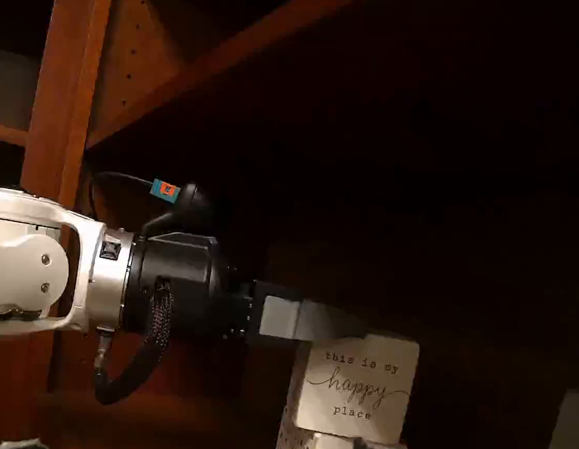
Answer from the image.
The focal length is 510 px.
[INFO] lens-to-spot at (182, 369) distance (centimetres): 65
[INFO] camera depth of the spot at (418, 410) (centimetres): 47
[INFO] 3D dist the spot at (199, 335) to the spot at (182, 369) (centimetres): 35
